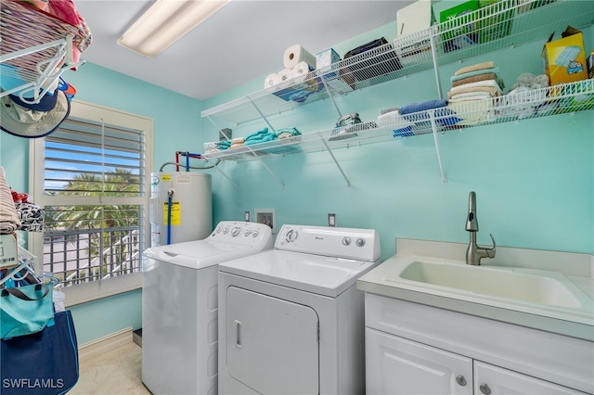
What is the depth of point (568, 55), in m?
1.138
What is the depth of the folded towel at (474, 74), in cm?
126.5
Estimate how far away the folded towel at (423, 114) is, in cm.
135.1
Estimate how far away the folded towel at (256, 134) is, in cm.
205.7
